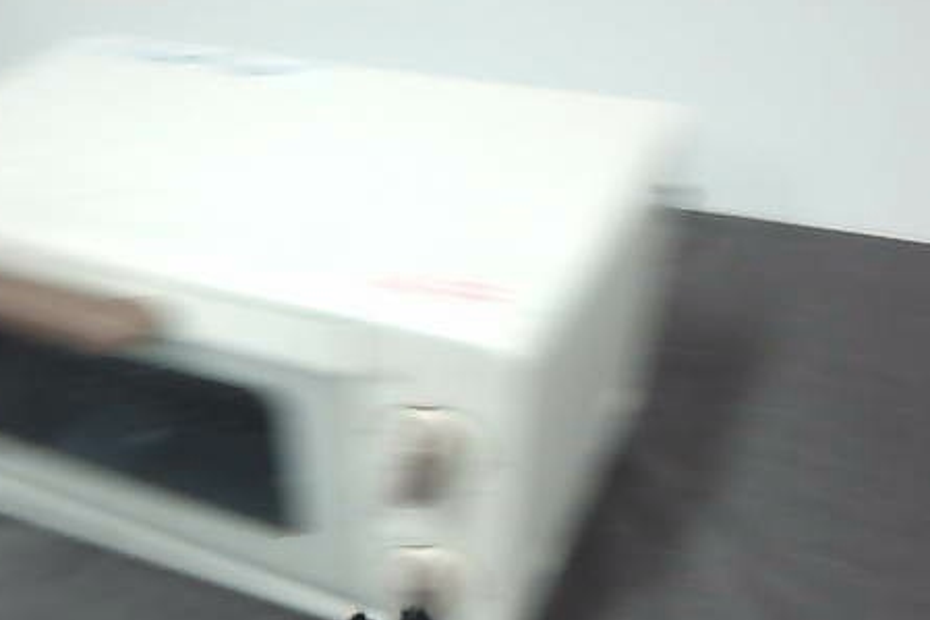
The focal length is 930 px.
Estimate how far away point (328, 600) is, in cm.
44.1
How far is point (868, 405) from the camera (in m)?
0.566
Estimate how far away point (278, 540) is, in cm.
43.2
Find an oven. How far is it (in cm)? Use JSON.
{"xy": [266, 318], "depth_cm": 33.8}
